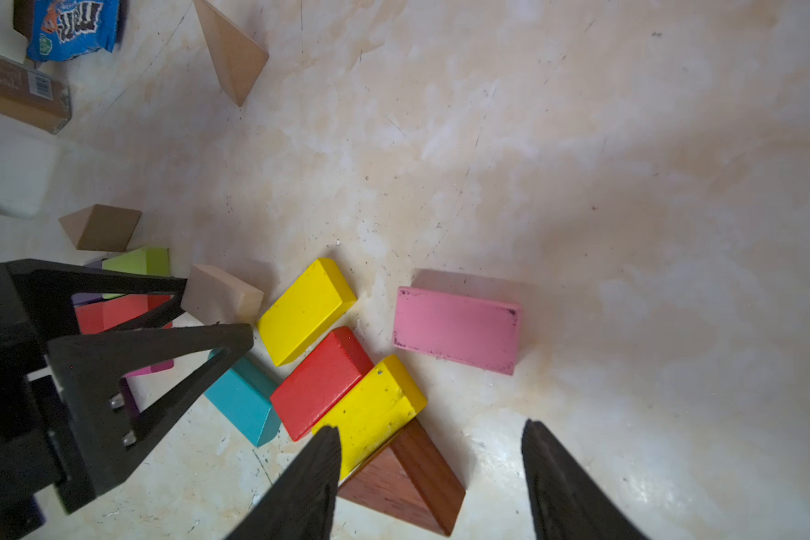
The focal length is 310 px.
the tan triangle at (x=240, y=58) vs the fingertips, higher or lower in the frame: higher
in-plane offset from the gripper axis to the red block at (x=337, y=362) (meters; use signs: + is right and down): [-0.052, 0.033]
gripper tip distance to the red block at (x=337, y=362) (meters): 0.092
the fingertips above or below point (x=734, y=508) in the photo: above
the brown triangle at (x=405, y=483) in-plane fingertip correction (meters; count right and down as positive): [-0.011, 0.055]
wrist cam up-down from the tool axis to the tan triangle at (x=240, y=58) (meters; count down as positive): -0.111
